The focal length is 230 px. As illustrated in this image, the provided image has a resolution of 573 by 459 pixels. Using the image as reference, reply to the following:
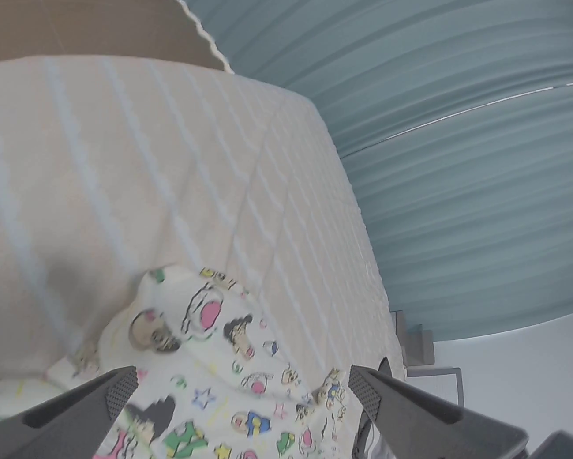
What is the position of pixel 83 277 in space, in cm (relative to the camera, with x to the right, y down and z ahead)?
(-15.9, 3.5, 13.4)

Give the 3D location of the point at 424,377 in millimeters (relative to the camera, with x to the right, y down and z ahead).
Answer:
(1090, 1054, 1404)

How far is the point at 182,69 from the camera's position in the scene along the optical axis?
0.33 meters

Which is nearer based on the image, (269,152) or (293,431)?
(293,431)

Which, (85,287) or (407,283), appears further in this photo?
(407,283)

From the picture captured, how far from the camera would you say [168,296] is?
188 millimetres

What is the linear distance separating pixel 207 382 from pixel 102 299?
5.12 inches

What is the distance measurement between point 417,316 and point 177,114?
2.06m

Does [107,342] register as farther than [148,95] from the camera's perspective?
No

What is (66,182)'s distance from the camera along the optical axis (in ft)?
0.46

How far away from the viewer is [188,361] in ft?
0.59

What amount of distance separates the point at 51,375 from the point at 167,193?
20.7cm

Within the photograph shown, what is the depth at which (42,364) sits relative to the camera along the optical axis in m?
0.08

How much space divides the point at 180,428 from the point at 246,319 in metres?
0.14

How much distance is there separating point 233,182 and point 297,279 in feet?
0.71

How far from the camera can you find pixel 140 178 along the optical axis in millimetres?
209

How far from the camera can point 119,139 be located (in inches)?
7.80

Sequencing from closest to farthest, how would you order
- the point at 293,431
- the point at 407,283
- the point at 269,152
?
the point at 293,431
the point at 269,152
the point at 407,283

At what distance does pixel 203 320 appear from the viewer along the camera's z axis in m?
0.20

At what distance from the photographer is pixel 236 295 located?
0.25 m

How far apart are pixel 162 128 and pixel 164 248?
0.16 metres

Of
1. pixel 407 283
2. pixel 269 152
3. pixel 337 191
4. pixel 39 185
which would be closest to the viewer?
pixel 39 185

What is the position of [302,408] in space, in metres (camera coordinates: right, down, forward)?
(0.038, 0.298, 0.321)
